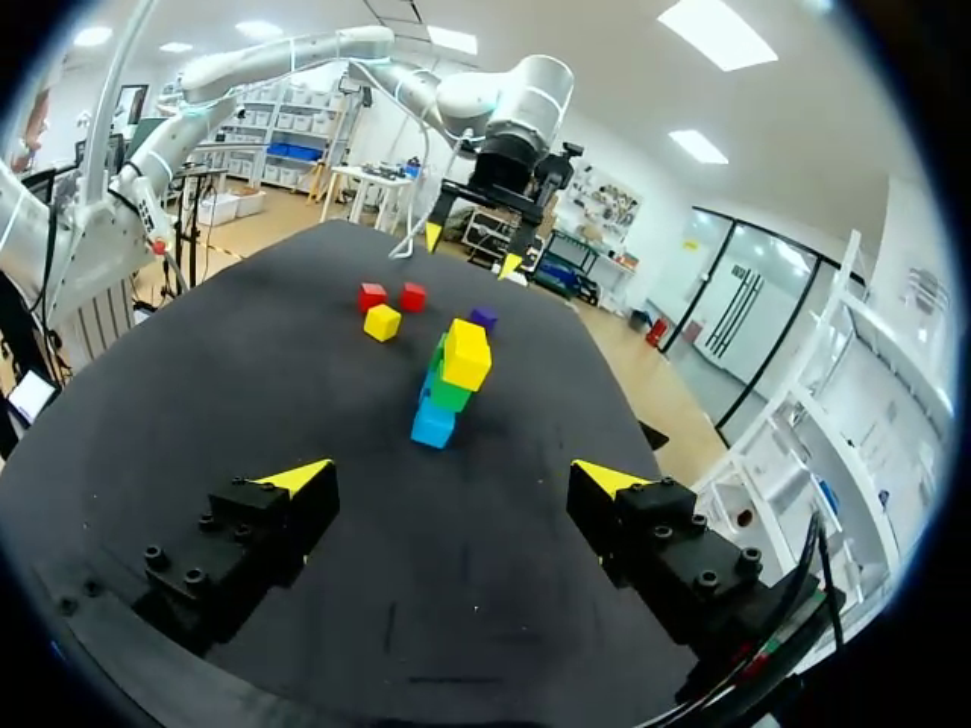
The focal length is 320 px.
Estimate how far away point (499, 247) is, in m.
3.73
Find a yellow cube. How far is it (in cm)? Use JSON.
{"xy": [466, 364], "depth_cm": 24.9}
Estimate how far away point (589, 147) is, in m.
3.54
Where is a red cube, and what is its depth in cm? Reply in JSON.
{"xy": [413, 296], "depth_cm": 45.8}
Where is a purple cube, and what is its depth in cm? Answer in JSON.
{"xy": [487, 314], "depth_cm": 49.0}
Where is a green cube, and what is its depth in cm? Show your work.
Location: (449, 398)
Edges: (433, 378), (463, 408)
Apparent span = √((463 - 433)² + (408 - 378)²) = 42 px
True span ≈ 3.7 cm
Distance from the camera = focal length · true span / apparent span = 320 · 3.7 / 42 = 28.2 cm
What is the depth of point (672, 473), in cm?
171.1
